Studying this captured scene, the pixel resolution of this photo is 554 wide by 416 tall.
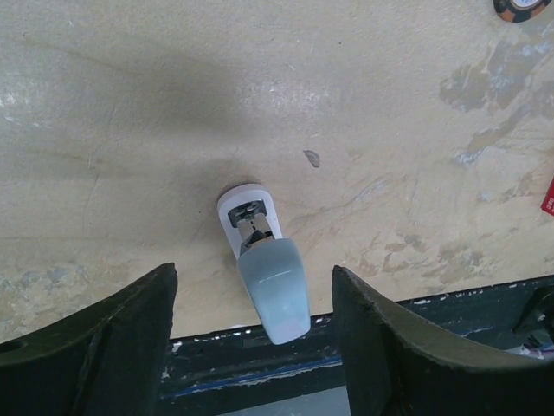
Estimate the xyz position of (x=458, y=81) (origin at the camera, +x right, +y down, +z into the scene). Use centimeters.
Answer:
(9.9, -6.9, 20.2)

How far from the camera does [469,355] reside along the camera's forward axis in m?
0.06

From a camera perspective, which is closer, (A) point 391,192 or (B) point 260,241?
(B) point 260,241

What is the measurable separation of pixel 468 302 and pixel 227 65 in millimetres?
325

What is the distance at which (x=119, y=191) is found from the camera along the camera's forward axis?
17.8cm

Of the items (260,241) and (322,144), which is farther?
(322,144)

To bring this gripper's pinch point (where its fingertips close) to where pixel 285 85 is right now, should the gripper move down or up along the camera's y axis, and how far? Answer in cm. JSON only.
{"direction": "up", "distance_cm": 8.2}

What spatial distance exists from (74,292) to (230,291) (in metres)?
0.09

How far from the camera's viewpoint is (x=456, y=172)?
0.25 m

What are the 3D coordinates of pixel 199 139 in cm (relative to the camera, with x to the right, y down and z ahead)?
(-3.6, -3.2, 17.5)

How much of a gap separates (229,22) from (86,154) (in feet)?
0.27

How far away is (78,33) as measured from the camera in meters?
0.14

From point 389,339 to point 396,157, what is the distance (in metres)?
0.16

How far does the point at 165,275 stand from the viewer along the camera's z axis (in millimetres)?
129

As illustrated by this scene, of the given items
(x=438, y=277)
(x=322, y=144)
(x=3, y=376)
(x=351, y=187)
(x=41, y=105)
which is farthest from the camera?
(x=438, y=277)

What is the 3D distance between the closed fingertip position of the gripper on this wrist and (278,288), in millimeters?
23

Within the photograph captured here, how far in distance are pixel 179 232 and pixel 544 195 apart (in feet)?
0.94

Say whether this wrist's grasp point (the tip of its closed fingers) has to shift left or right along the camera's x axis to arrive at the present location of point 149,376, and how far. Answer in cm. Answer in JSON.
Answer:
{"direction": "left", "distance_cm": 2.9}

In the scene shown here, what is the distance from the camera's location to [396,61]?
0.601 feet

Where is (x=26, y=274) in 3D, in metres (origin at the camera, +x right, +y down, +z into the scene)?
(-0.129, 0.034, 0.188)

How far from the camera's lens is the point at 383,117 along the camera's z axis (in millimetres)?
201

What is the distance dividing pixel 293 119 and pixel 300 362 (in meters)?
0.23

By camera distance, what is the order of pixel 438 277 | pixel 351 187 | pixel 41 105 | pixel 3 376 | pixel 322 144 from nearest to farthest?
1. pixel 3 376
2. pixel 41 105
3. pixel 322 144
4. pixel 351 187
5. pixel 438 277

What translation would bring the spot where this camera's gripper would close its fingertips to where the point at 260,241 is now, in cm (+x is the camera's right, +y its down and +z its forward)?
(0.1, -1.0, 2.2)

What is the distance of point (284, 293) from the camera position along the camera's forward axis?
17.0cm

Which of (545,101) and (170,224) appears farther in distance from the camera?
(545,101)

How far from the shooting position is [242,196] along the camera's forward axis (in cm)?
19.2
